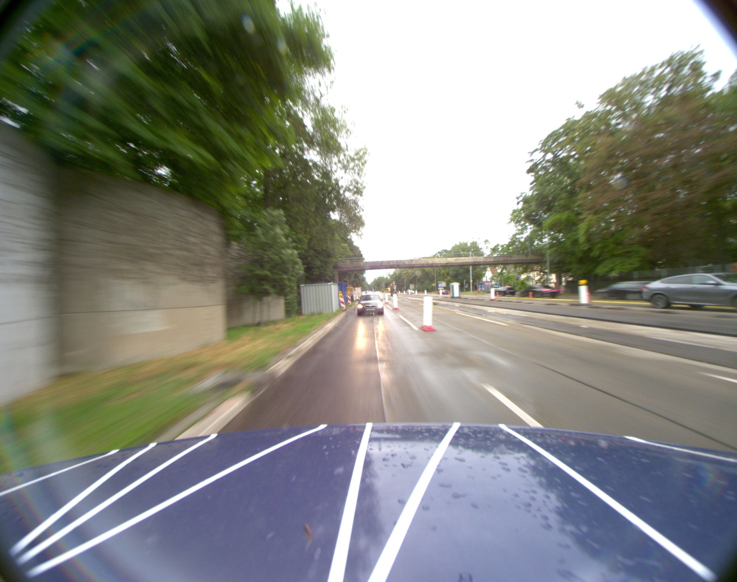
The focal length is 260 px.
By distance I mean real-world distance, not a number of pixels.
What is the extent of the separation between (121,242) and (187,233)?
1.43 metres

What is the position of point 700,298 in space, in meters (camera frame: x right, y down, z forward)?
(14.39, 0.20, 11.26)

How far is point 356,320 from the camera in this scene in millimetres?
14894

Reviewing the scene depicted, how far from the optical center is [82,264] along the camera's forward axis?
214 inches

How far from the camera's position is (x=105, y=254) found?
5623 millimetres

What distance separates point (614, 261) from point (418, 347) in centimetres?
3079

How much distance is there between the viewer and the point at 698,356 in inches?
235

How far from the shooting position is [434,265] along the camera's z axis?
35990 mm

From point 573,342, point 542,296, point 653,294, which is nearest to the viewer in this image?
point 573,342

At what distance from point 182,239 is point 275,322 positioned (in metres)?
8.00

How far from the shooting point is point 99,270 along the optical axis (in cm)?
556

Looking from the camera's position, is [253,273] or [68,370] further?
[253,273]

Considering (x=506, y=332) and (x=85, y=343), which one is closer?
(x=85, y=343)

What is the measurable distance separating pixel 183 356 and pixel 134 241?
10.0 feet

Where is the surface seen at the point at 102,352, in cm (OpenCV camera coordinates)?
(-579, 127, 561)

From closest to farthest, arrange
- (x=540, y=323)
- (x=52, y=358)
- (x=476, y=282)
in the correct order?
1. (x=52, y=358)
2. (x=540, y=323)
3. (x=476, y=282)

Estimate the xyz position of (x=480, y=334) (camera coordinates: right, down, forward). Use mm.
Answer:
(4209, 1566, 9891)

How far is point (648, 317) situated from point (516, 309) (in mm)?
7480

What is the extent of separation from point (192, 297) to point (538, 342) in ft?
33.7

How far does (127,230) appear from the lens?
588 cm

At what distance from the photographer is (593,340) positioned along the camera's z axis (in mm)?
8011

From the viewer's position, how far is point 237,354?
708cm

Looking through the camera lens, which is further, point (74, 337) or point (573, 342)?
point (573, 342)
